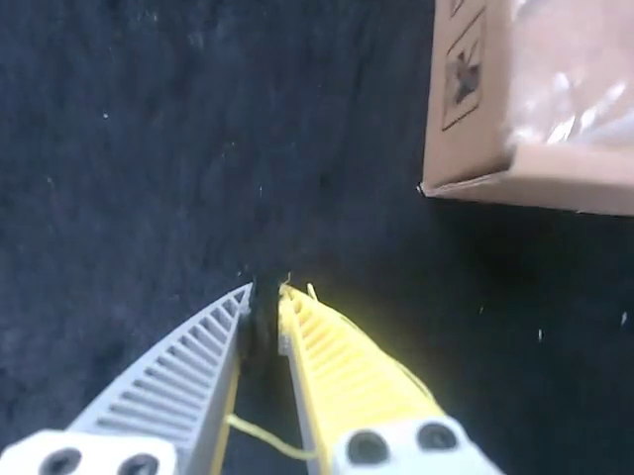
camera range to pixel x=80, y=201 (centimeters): 13.3
pixel x=547, y=392 camera range (centimeters): 13.4
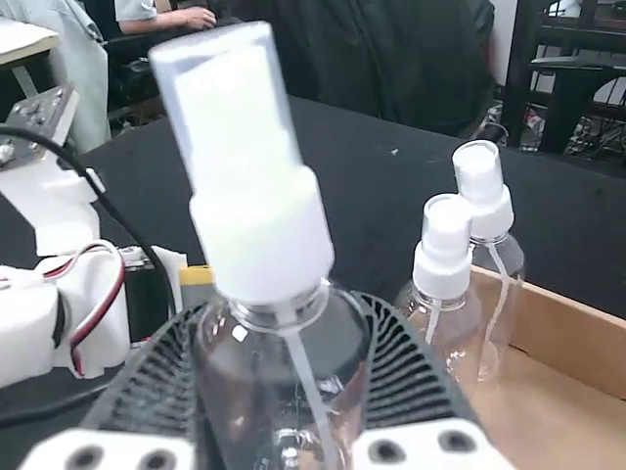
camera range to pixel x=607, y=241 (centimeters): 32.2
pixel x=524, y=204 camera range (centimeters): 36.8
